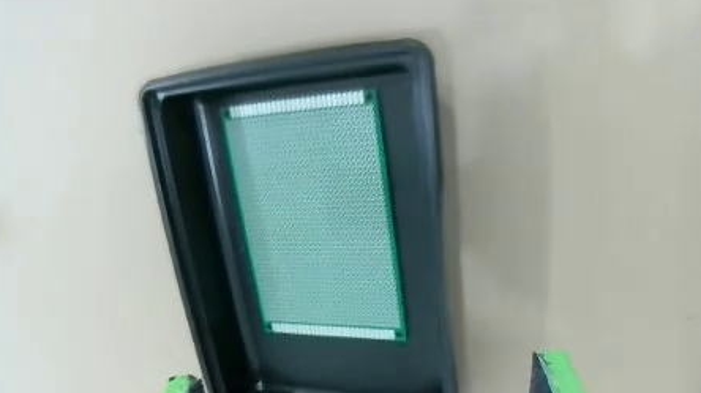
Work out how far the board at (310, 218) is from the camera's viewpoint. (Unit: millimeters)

about 267 millimeters

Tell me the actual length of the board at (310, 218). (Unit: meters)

about 0.120 meters

